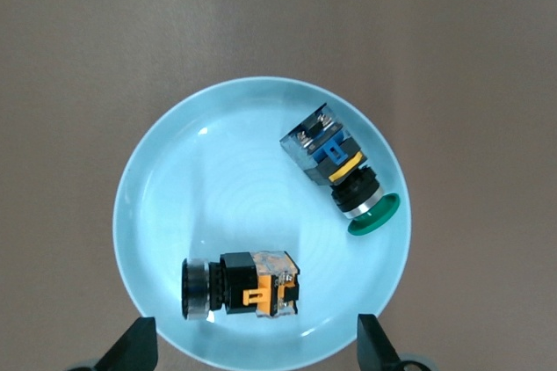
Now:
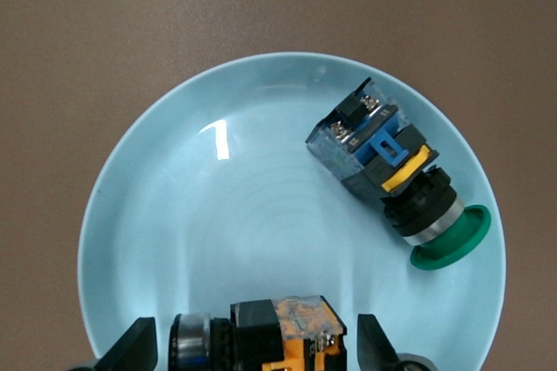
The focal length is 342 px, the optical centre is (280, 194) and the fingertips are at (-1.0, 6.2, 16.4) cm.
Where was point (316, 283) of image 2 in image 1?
[281, 242]
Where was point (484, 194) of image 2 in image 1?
[399, 185]
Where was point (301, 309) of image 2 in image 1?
[270, 259]
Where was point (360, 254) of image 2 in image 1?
[314, 223]
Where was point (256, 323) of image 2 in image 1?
[239, 265]
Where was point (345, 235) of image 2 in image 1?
[304, 209]
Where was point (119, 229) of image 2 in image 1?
[141, 198]
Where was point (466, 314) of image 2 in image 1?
[382, 269]
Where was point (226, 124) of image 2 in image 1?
[222, 123]
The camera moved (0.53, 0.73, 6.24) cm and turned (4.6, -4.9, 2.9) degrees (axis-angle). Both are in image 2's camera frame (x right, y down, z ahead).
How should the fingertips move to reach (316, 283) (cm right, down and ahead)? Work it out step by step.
Match in image 1: (281, 242)
Lens distortion: small
Without the rotation = (281, 242) rotated by (-4.6, 4.9, -2.9) degrees = (314, 270)
Parallax in y = 270 - 283 = -13 px
Pixels from centre = 270 - 194 = 76 px
Depth = (focal length · move down - pixels from centre · move ahead) / parallax = (342 · 0.73 - 76 · 6.24) / (-13) = (249.66 - 474.24) / (-13) = -224.58 / (-13) = 17.3 cm
Right of the camera = (x - centre x) · depth / focal length = (316 - 280) · 17.3 / 342 = 1.8 cm
Down from the camera = (y - centre y) · depth / focal length = (283 - 194) · 17.3 / 342 = 4.5 cm
From the fingertips = (right, down, depth) - fingertips = (1.8, 4.5, 17.3) - (-1.0, 6.2, 16.4) = (2.8, -1.7, 0.9) cm
Between the fingers? maybe
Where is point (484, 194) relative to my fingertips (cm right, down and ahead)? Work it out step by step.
Match in image 1: (399, 185)
Lens distortion: small
Without the rotation = (399, 185) rotated by (-4.6, 4.9, -2.9) degrees = (433, 206)
Parallax in x = 433 - 484 = -51 px
Pixels from centre = 433 - 280 = 153 px
Depth = (focal length · move right - pixels from centre · move ahead) / parallax = (342 · 0.53 - 153 · 6.24) / (-51) = (181.26 - 954.72) / (-51) = -773.46 / (-51) = 15.2 cm
Right of the camera = (x - centre x) · depth / focal length = (484 - 280) · 15.2 / 342 = 9.1 cm
Down from the camera = (y - centre y) · depth / focal length = (194 - 194) · 15.2 / 342 = 0.0 cm
From the fingertips = (right, down, depth) - fingertips = (9.1, 0.0, 15.2) - (-1.0, 6.2, 16.4) = (10.1, -6.2, -1.2) cm
Between the fingers? no
